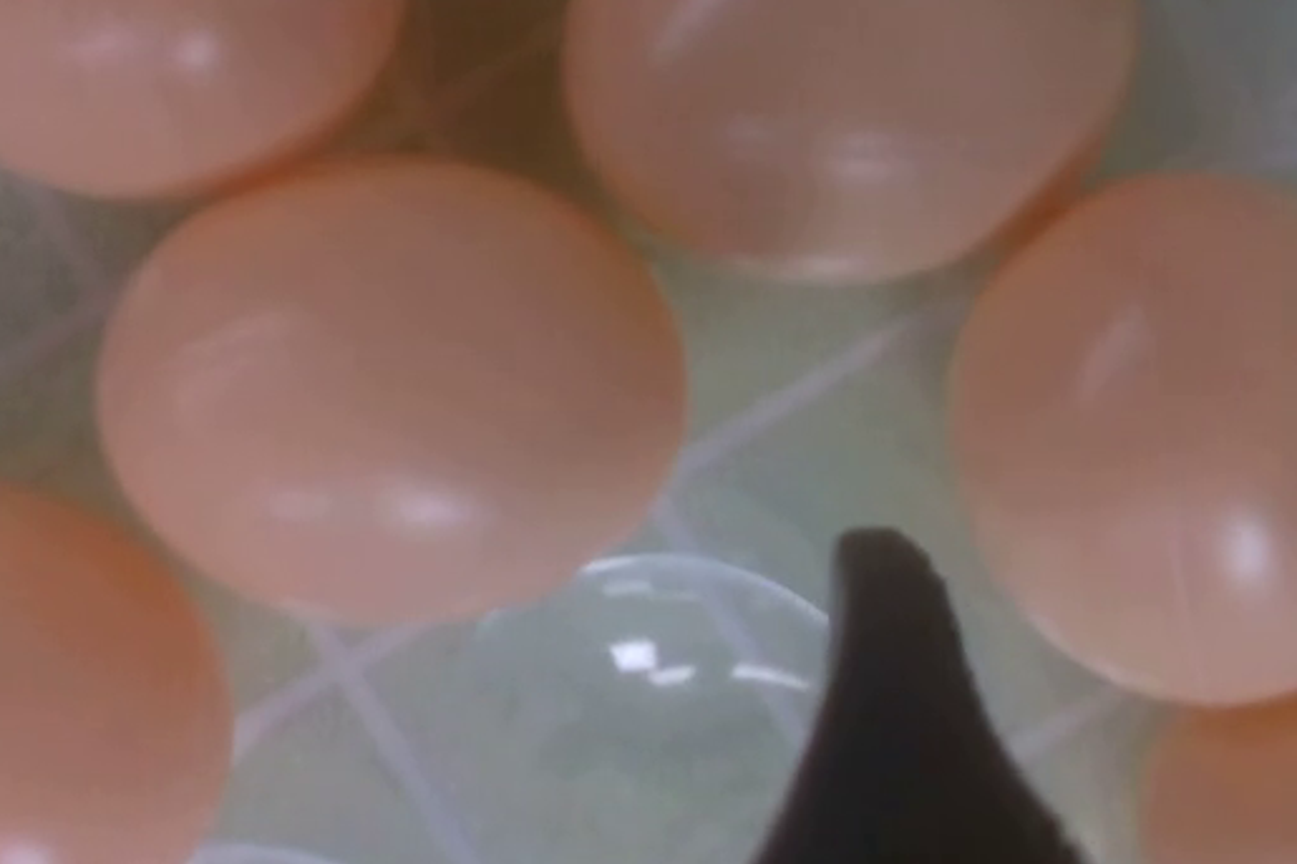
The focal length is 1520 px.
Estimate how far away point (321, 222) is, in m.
0.143
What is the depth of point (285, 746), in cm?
17.8
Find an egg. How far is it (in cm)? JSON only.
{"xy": [1192, 434], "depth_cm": 14.2}
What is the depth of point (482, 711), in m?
0.179
